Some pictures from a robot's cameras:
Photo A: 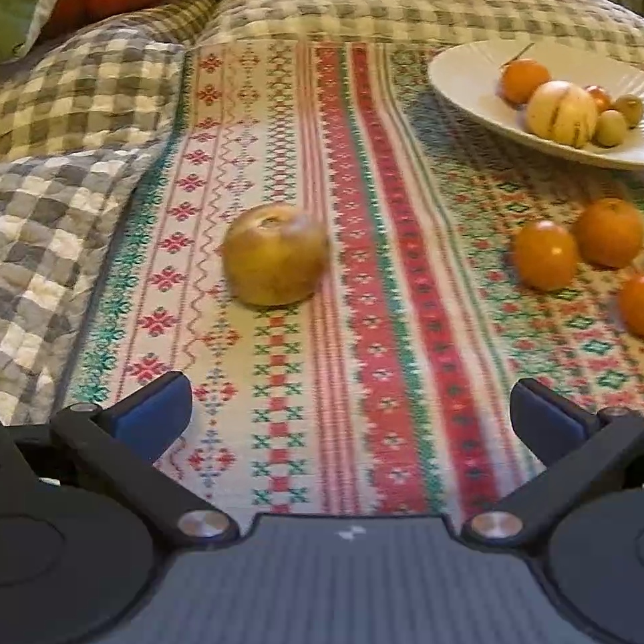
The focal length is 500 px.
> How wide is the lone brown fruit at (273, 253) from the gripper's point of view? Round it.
5 centimetres.
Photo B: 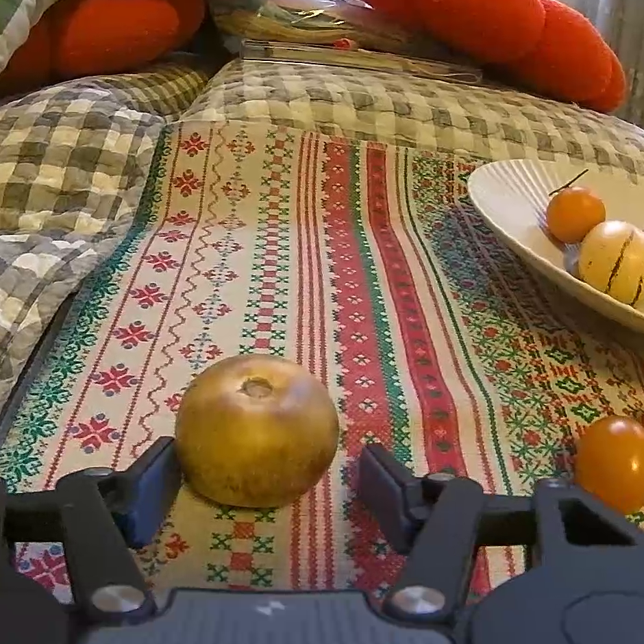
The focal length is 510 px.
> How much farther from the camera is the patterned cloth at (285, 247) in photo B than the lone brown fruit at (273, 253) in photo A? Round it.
8 centimetres.
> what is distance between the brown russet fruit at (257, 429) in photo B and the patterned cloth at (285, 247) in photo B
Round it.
17 centimetres.
